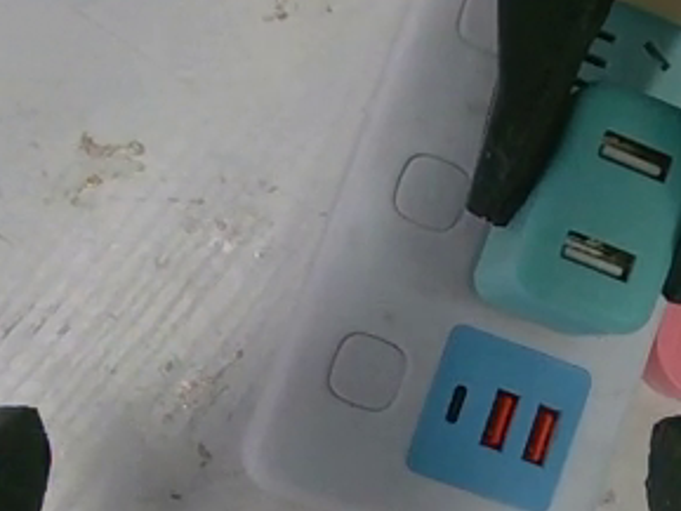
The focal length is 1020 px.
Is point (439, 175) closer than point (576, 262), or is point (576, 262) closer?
point (576, 262)

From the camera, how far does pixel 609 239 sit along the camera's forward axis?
17.0cm

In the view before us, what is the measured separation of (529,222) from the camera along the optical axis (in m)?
0.170

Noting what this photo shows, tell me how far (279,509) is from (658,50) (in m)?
0.139

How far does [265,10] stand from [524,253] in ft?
0.380

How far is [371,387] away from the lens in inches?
8.62

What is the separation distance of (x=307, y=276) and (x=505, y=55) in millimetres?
91

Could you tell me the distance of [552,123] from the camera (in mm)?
162

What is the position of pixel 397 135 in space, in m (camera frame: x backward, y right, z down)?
(-0.225, 0.013, -0.026)

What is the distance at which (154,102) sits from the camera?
0.251m

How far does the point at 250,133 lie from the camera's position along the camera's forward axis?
0.252 m

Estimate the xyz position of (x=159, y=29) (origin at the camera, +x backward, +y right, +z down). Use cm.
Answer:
(-25.3, -4.4, -5.5)

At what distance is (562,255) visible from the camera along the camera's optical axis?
170 mm

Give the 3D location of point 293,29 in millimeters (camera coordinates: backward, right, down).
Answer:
(-256, -11, -55)

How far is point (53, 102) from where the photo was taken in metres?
0.248

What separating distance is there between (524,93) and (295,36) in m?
0.114

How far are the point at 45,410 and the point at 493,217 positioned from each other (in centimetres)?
12.1

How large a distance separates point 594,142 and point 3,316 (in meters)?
0.145

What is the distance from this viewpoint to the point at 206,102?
252mm
